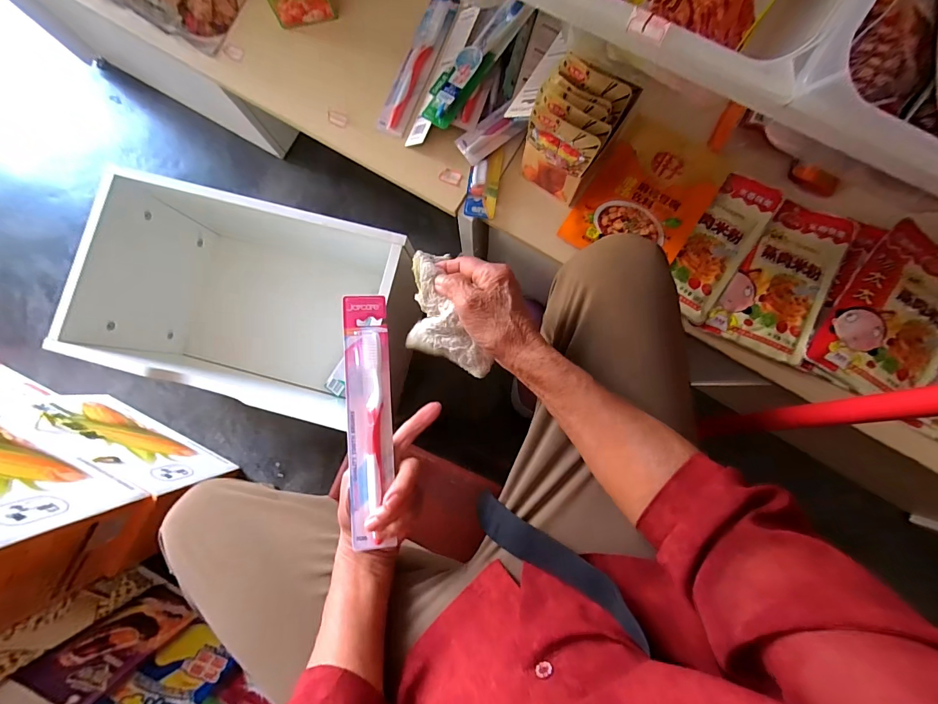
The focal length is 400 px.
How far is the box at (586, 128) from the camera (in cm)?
45.9
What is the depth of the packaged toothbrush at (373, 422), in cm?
37.2
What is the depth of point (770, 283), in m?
0.502
